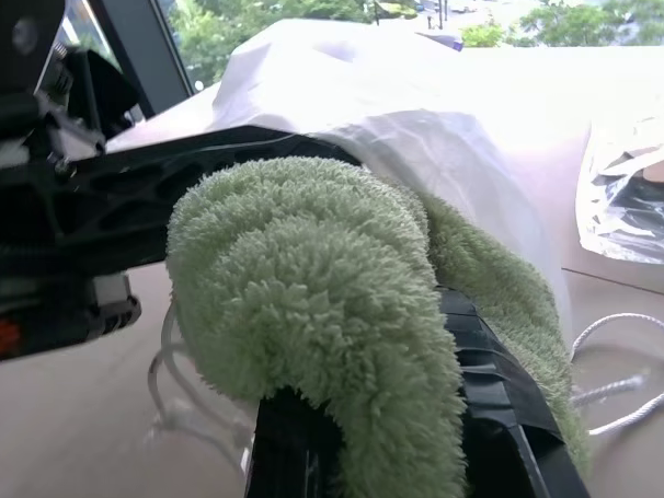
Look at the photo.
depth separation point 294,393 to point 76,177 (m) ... 0.031
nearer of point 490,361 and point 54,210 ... point 490,361
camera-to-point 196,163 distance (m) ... 0.089
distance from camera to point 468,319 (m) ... 0.069
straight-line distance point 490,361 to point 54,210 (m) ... 0.085
